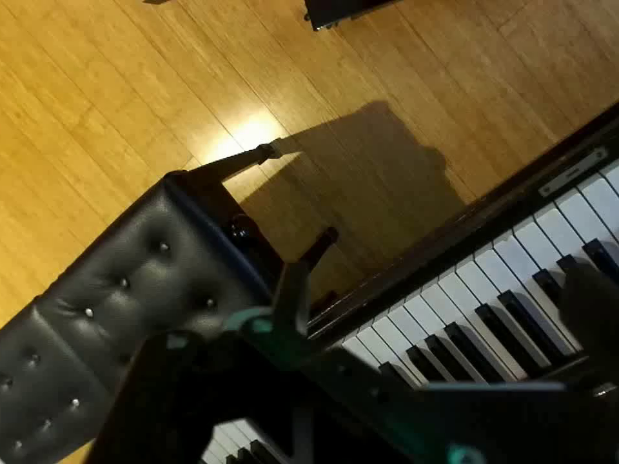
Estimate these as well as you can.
Question: distance from camera to the keyboard @ <478, 283>?
Answer: 48 centimetres

